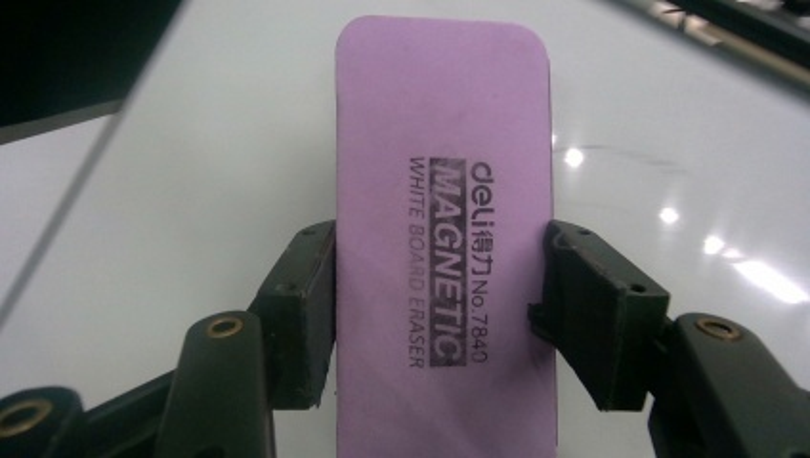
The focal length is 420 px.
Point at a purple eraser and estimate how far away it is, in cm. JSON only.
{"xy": [447, 390], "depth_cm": 8.7}
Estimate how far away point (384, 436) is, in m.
0.086
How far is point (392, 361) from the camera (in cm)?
8.6
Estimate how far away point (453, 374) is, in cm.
8.7
